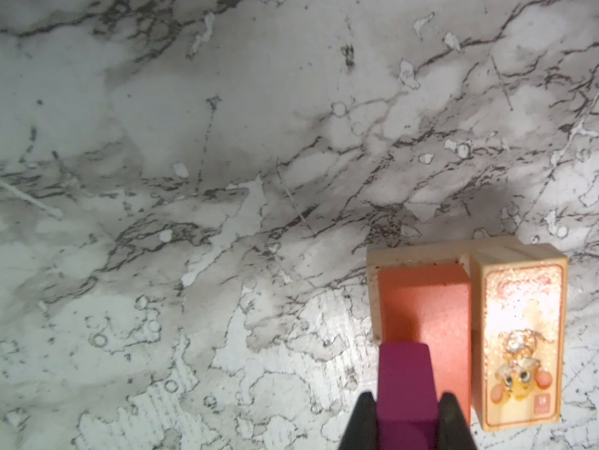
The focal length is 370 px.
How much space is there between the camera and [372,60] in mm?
123

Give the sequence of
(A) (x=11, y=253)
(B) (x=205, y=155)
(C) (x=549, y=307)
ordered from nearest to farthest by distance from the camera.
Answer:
(C) (x=549, y=307) < (B) (x=205, y=155) < (A) (x=11, y=253)

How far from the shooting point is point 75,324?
6.64 inches

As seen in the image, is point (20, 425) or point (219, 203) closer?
point (219, 203)

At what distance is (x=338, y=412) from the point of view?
6.38 inches

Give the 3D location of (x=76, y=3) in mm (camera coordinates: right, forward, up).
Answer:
(-67, 137, 66)

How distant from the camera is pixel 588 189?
0.119 m

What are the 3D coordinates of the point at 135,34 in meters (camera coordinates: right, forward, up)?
(-0.051, 0.136, 0.058)

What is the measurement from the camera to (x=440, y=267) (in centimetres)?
11.8

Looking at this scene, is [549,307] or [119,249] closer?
[549,307]

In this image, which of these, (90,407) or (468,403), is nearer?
(468,403)

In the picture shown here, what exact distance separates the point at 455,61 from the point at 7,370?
0.654 feet

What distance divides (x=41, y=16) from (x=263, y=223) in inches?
3.56

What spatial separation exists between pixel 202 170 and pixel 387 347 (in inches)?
3.41

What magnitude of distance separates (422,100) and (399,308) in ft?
0.225

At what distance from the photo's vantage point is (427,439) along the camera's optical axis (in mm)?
79

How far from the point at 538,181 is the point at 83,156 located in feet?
0.538

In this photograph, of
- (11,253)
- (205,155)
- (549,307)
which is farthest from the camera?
(11,253)

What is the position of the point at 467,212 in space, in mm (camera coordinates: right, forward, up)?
(65, 131, 4)

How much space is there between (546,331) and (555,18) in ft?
0.336

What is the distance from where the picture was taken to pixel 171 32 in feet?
0.440

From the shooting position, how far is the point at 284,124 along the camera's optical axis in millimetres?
135

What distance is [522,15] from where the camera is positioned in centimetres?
10.9
